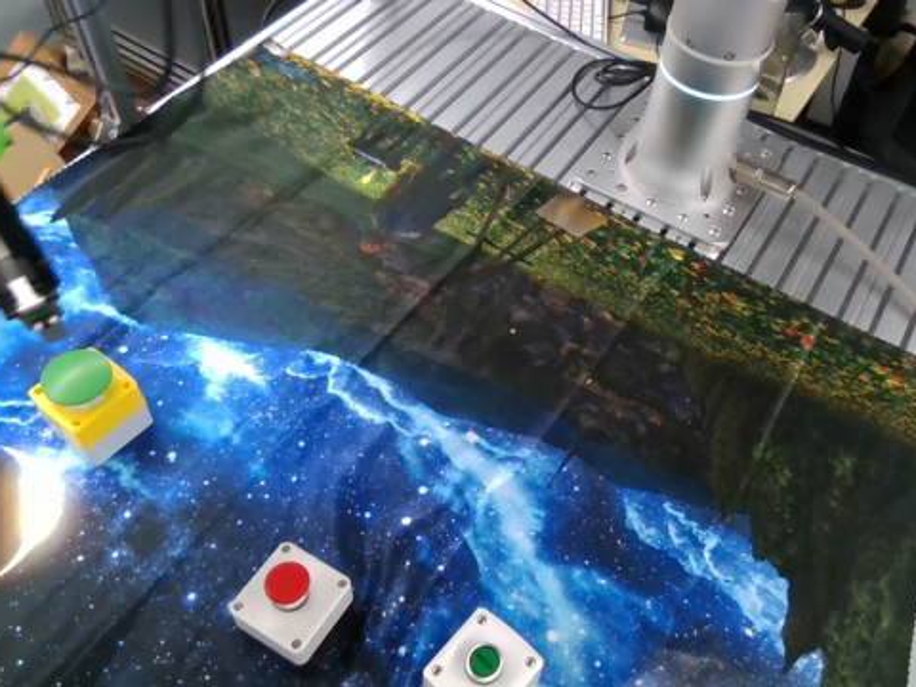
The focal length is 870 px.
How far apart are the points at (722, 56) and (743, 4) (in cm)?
6.5
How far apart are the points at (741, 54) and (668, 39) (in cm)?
9.3
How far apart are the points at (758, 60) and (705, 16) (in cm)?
8.9
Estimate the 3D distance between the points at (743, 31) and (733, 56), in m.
0.032
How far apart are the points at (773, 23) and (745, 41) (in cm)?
3.8
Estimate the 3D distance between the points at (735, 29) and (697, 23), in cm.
4.3
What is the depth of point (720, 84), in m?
1.006
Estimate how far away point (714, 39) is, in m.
0.962
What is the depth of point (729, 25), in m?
0.945
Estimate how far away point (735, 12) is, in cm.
93.2
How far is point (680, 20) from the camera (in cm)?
98.1
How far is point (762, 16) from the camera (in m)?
0.940
